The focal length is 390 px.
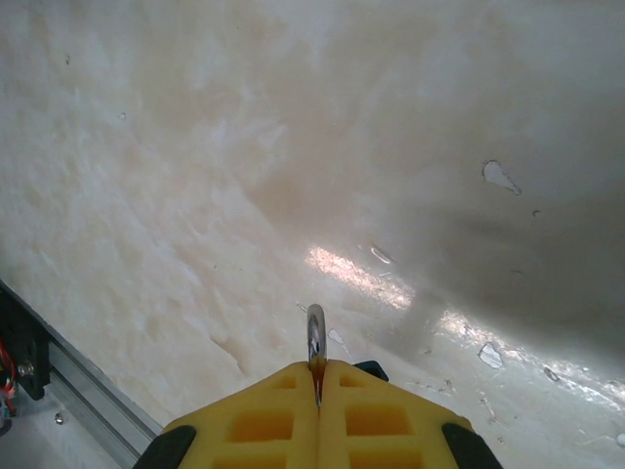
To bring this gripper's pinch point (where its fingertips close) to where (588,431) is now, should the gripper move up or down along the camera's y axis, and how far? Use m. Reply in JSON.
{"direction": "down", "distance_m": 0.018}

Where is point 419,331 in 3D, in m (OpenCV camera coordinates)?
(0.036, 0.031, 0.128)

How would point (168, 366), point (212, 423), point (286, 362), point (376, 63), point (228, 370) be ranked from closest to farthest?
1. point (212, 423)
2. point (376, 63)
3. point (286, 362)
4. point (228, 370)
5. point (168, 366)

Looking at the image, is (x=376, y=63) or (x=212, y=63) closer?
(x=376, y=63)

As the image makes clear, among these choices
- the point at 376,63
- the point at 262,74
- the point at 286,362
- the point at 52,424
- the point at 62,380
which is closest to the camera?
the point at 376,63

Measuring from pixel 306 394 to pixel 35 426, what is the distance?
0.405 meters

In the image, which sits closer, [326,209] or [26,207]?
[326,209]

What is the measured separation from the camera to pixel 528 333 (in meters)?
0.110

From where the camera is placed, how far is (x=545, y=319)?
10.6cm

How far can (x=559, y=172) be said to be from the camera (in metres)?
0.098

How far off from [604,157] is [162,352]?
0.215m

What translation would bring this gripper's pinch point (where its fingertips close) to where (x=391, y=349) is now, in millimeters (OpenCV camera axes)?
(27, 4, 42)

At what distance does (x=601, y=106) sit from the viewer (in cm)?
9.1

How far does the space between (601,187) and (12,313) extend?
15.90 inches

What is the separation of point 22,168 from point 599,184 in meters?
0.331

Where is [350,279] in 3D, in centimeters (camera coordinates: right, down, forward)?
(1.4, 1.5, 13.9)

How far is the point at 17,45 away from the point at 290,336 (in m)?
0.256

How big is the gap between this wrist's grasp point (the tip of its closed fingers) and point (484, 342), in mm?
57

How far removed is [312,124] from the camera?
0.136m

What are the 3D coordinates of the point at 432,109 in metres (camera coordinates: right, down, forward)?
(0.035, -0.038, 0.113)

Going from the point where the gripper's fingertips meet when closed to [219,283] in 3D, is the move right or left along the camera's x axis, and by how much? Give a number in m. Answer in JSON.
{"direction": "left", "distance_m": 0.044}

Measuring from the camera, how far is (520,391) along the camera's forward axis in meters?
0.114

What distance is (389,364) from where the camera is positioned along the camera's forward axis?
13.7 cm

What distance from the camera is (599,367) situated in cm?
10.2

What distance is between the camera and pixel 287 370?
0.084 metres

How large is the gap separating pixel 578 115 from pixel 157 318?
0.675 feet

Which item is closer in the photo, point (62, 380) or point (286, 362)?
point (286, 362)
